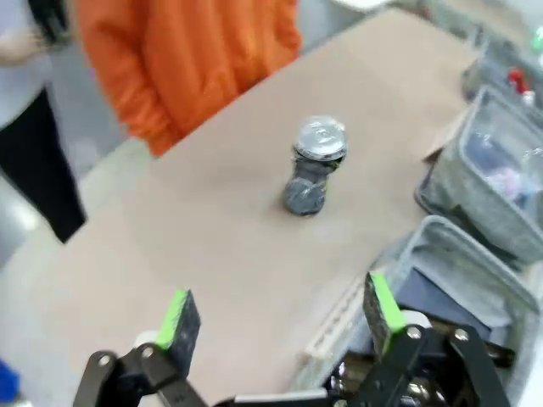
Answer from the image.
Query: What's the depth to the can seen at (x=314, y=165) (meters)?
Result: Estimated at 0.326m.
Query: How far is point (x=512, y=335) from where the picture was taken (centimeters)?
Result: Point (x=512, y=335) sits about 29.1cm away.
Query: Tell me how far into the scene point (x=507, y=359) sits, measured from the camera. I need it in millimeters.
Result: Looks like 260mm.
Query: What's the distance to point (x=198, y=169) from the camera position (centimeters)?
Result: I'd say 44.1cm.
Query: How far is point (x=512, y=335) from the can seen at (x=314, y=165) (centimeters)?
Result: Around 34.9cm, point to point.
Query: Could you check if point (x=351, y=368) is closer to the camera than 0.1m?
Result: no
